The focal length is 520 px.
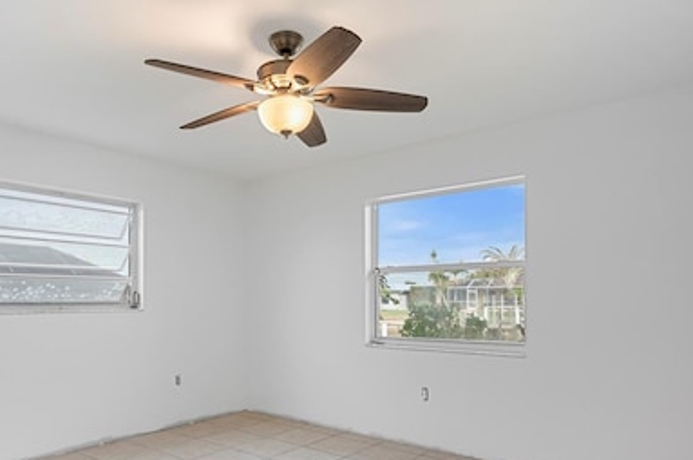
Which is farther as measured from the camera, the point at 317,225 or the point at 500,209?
the point at 317,225

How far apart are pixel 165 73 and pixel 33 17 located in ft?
2.39

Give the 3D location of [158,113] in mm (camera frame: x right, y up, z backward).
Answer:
(-1307, 789, -3561)

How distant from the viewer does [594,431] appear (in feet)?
11.2

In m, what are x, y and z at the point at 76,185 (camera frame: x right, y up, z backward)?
(-2.21, 0.35, -4.09)

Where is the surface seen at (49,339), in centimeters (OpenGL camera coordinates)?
(-233, -86, -377)

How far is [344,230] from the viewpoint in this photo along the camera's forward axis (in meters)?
4.82

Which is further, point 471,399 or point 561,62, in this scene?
point 471,399

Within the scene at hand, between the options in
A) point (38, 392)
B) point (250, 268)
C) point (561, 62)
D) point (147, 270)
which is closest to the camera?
point (561, 62)

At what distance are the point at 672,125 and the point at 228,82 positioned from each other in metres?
2.67

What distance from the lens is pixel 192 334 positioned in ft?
16.0

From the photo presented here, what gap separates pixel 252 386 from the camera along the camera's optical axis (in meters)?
5.34

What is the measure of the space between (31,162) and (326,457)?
319 centimetres

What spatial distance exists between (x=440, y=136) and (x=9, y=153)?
327 centimetres

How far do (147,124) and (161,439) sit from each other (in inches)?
103

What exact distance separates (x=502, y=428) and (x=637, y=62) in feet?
8.13

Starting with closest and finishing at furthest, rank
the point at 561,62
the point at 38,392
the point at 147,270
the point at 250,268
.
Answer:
the point at 561,62, the point at 38,392, the point at 147,270, the point at 250,268

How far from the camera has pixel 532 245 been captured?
381 cm

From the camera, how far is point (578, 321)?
3558 mm

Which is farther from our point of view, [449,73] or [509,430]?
[509,430]

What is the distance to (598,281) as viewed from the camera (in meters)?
3.52

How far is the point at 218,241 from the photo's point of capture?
5264 mm

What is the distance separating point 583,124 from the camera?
369 centimetres
